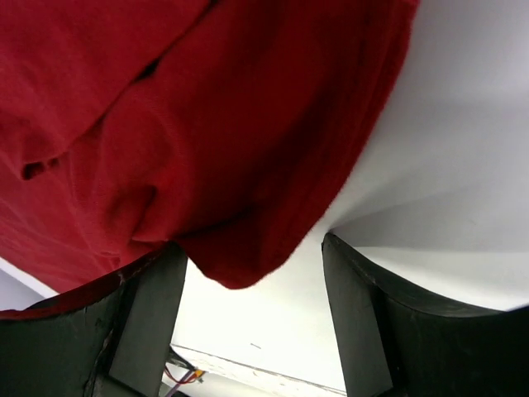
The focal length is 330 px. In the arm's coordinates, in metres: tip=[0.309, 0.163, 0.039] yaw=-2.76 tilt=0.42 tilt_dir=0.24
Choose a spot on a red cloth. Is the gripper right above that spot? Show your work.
Red cloth: at (219, 150)
Spot straight below the gripper: (254, 243)
Error right in the image ≈ -0.010 m
Error up in the image ≈ 0.053 m
Image right, in the arm's axes = (cos(yaw), sin(yaw)) = (cos(-2.76), sin(-2.76)) = (-0.928, -0.372)
Image up, in the arm's axes = (-sin(yaw), cos(yaw)) = (0.372, -0.928)
Move = error right × image right + error up × image up = -0.010 × (-0.928, -0.372) + 0.053 × (0.372, -0.928) = (0.029, -0.045) m
New position = tip + move = (0.309, 0.163) + (0.029, -0.045) = (0.338, 0.118) m
Distance to move = √(0.029² + (-0.045)²) = 0.054 m
Lined up (within 0.02 m)? 0.054 ≥ 0.02, so no
